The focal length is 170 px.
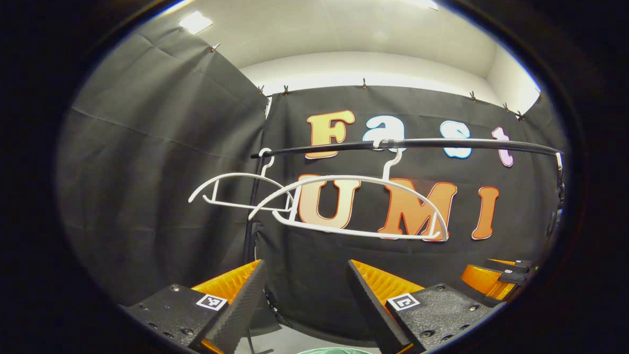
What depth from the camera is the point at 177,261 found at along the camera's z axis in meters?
0.26

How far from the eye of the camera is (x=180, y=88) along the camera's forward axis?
0.24 meters

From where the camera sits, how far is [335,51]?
0.69 m

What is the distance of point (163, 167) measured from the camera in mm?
251

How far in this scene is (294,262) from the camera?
40.7cm

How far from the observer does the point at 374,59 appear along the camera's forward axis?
624 mm

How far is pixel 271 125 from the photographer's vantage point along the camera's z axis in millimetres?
500
